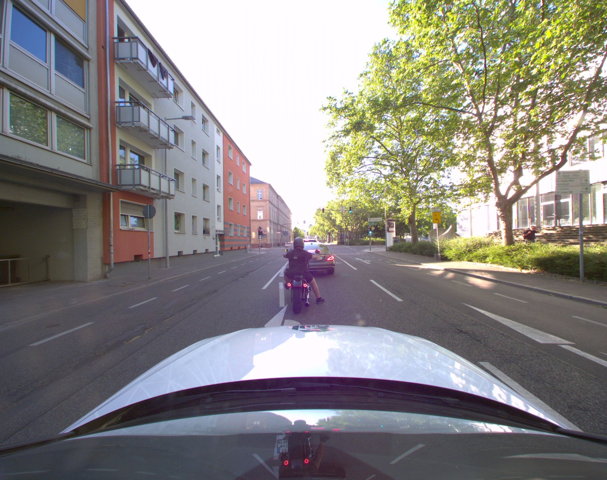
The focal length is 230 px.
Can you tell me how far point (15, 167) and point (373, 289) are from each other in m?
10.5

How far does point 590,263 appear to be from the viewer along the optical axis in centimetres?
723

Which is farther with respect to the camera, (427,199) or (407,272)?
(427,199)

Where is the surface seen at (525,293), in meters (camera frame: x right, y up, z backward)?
(6.23, -1.54, -6.48)

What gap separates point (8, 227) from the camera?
29.9 feet

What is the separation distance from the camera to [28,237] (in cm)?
908

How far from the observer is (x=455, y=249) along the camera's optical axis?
1373cm

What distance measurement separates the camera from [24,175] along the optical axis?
680 centimetres

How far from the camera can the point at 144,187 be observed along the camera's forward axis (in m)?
10.4

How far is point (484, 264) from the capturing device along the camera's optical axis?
11.5 m

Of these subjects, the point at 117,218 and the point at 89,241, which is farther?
the point at 117,218

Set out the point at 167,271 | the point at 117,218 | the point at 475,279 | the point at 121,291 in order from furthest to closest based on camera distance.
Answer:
1. the point at 167,271
2. the point at 117,218
3. the point at 475,279
4. the point at 121,291

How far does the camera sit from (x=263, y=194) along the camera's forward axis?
48.7 meters

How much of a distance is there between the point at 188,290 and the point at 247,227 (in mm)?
23445

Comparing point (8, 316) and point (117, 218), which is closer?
point (8, 316)

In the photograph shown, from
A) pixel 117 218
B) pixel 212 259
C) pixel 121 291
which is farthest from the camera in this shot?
pixel 212 259

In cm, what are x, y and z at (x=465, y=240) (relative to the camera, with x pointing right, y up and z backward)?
(967, -11, -1392)

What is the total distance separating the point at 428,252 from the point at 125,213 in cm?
1887

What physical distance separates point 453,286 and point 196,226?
54.1 feet

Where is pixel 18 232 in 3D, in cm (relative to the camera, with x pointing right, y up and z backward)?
(-1159, 24, -910)

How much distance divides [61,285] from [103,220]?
280cm

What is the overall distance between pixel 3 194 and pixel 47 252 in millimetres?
3143

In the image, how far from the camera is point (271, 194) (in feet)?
169
